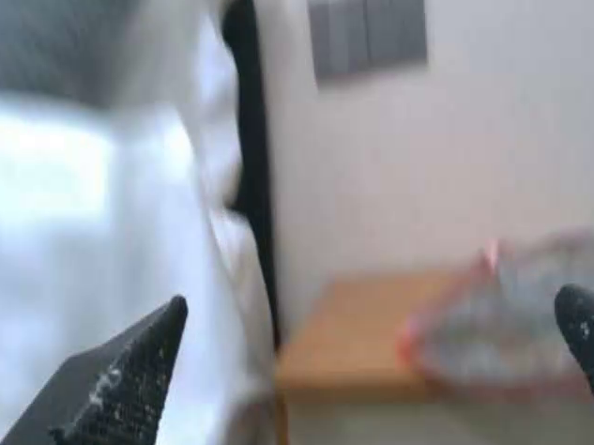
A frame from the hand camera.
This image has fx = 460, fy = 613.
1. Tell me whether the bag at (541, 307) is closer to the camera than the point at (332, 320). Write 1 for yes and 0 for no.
1
